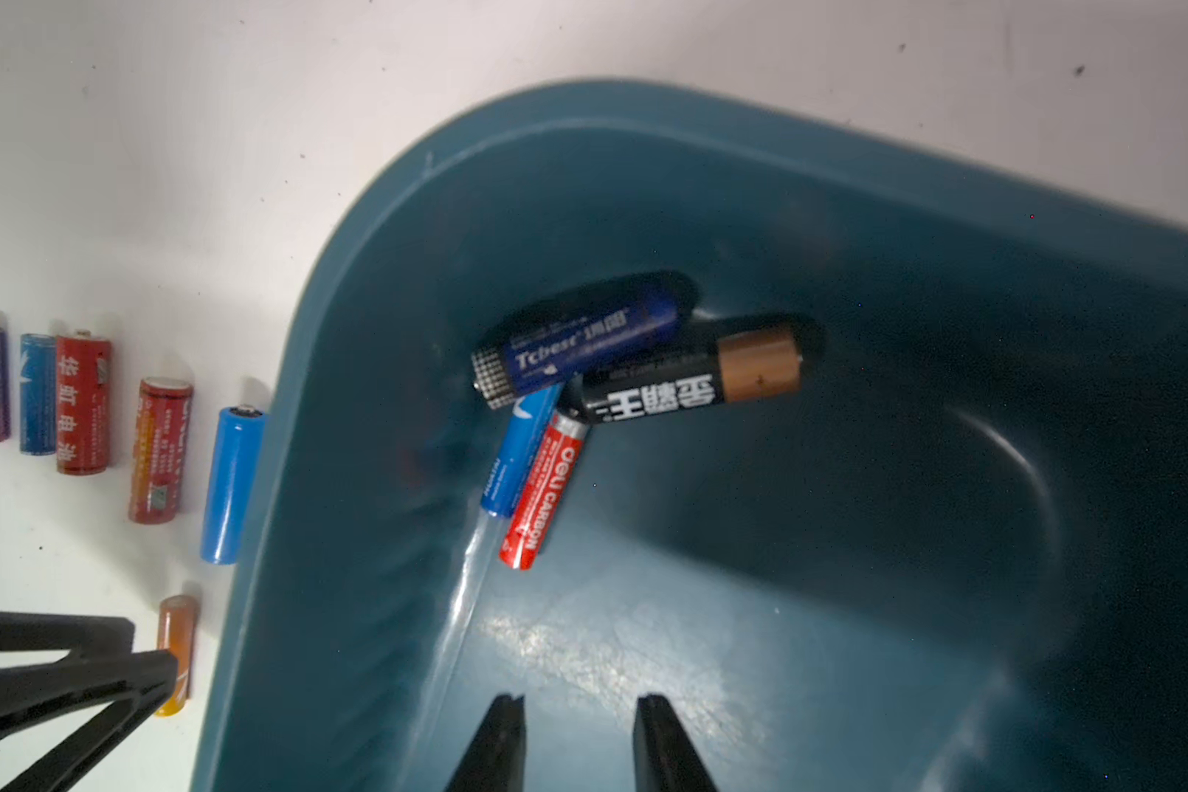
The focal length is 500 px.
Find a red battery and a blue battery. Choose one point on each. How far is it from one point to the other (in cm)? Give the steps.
Red battery: pixel (164, 395), depth: about 16.4 cm
Blue battery: pixel (238, 422), depth: about 15.8 cm
Gap in the image plane: about 3.0 cm
Depth gap = 16.4 - 15.8 = 0.6 cm
Straight-line distance = sqrt(gap in the image plane^2 + depth gap^2) = sqrt(3.0^2 + 0.6^2) = 3.1 cm
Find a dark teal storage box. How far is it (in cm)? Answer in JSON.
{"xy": [927, 573], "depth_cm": 11.5}
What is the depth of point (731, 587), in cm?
12.7
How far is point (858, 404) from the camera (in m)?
0.115
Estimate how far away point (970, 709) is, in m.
0.116
